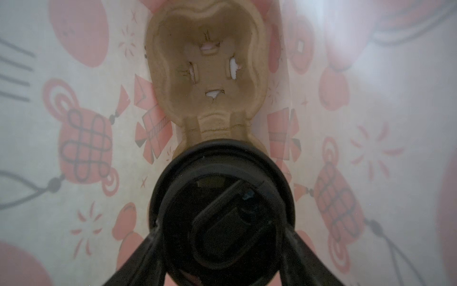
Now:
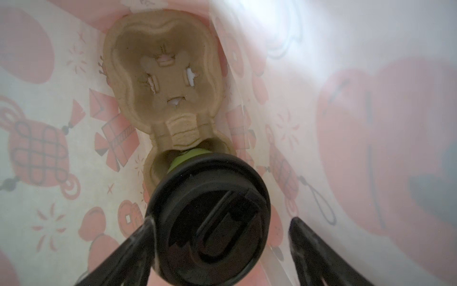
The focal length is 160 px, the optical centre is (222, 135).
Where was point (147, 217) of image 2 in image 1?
moved
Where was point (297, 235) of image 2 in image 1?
on the gripper
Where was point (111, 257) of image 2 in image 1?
on the gripper
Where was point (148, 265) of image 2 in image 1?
on the gripper
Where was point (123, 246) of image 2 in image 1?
on the gripper
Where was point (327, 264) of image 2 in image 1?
on the gripper
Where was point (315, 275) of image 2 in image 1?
on the gripper
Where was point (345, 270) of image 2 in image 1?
on the gripper
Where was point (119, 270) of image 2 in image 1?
on the gripper
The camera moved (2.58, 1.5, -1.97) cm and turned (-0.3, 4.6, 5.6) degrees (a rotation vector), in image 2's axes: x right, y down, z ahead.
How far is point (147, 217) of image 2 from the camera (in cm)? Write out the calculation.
In image 1: it moved, so can't triangulate
Estimated depth ≈ 9.4 cm
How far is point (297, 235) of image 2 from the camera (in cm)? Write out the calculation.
In image 1: it moves with the camera, so can't triangulate
Estimated depth ≈ 8.6 cm
